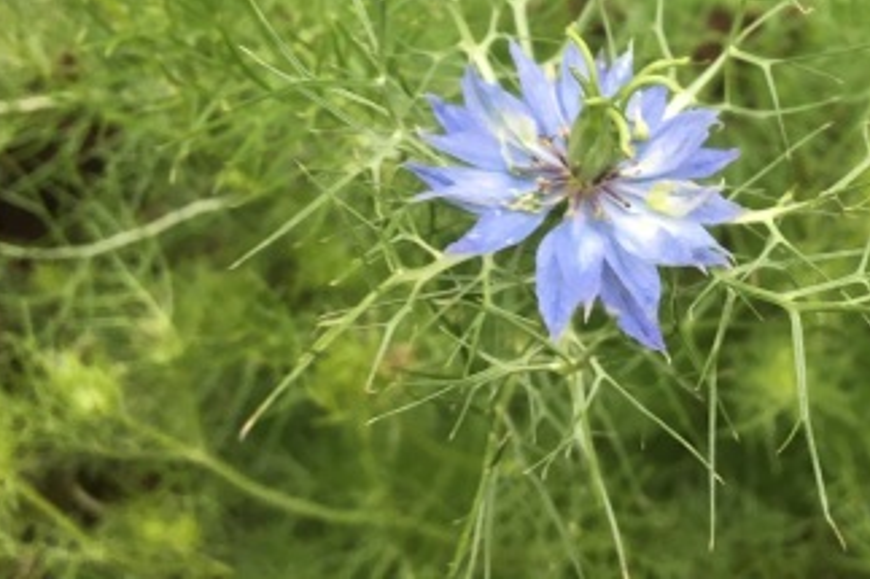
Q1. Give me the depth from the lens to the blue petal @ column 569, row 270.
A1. 11.4 in

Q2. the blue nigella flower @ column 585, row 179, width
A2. 1.7 in

